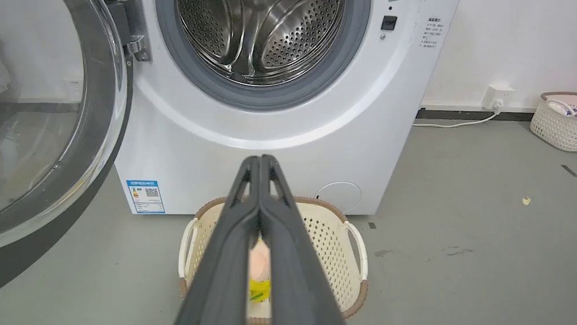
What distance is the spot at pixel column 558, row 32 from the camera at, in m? Approximately 1.034 m.
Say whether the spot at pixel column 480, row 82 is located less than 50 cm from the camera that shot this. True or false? False.
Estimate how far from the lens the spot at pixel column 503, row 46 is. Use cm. That's 105.3 cm.
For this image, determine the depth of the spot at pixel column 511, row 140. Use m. That's 1.144 m.
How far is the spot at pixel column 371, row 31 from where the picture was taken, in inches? The spot at pixel column 371, row 31 sits about 18.3 in away.
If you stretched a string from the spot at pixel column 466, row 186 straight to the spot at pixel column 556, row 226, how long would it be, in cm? Somewhere around 23.9 cm.
